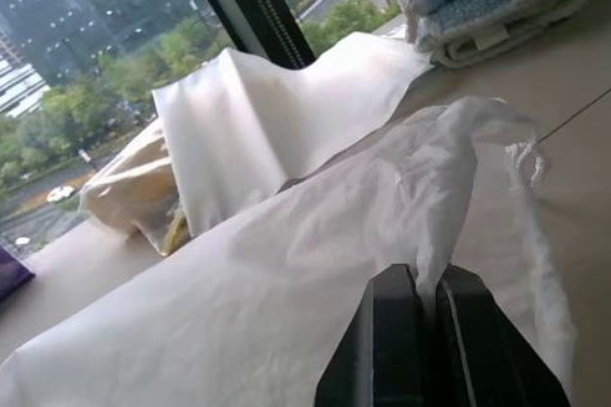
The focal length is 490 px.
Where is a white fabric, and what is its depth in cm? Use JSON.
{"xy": [270, 121], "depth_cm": 40.8}
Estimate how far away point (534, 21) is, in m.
0.372
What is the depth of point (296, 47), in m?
0.581
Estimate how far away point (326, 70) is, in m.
0.454
